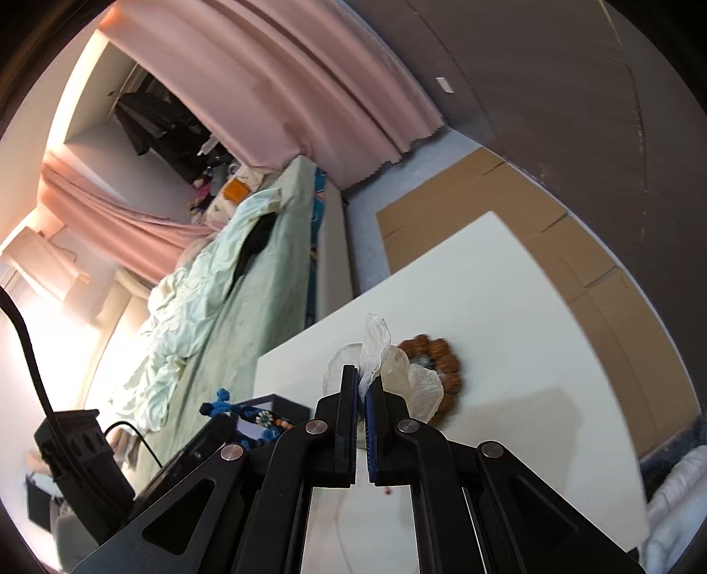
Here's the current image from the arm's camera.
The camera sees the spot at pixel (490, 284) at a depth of 0.8 feet.
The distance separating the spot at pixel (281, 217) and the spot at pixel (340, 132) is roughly 2.7 feet.
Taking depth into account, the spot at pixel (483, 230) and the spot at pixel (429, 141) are 5.0 feet apart.
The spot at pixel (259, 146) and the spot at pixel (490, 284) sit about 4.8 feet from each other.
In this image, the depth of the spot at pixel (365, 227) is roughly 4.5 feet.
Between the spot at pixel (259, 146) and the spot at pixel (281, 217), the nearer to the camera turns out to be the spot at pixel (281, 217).
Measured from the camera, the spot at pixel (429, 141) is 4.7 feet away.
